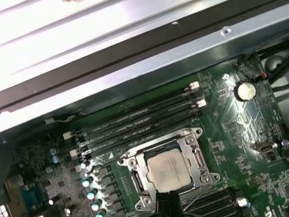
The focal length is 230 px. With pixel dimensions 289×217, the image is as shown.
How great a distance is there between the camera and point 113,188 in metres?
0.25

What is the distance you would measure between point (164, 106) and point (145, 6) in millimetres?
132

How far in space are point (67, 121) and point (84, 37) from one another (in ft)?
0.37

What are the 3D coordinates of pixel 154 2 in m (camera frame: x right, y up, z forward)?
(0.012, 0.134, 0.286)

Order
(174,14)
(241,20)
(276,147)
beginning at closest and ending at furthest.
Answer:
1. (241,20)
2. (276,147)
3. (174,14)

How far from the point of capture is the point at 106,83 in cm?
10.9

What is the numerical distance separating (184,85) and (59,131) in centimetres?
15.2

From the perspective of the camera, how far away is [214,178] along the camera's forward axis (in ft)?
0.82

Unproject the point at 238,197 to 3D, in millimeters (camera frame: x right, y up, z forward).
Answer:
(100, -95, 234)

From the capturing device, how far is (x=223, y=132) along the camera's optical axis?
251 mm

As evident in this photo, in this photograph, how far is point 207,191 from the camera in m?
0.25

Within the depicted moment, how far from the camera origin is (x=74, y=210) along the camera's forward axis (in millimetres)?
259

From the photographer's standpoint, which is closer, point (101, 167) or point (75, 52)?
point (101, 167)

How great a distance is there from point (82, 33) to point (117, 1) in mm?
61

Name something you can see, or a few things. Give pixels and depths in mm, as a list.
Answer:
- cpu [168, 169]: 245 mm
- cover [195, 158]: 246 mm

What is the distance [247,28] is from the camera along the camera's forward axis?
0.10 m

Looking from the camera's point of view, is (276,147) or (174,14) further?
(174,14)

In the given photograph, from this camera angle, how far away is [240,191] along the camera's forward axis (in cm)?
23.1
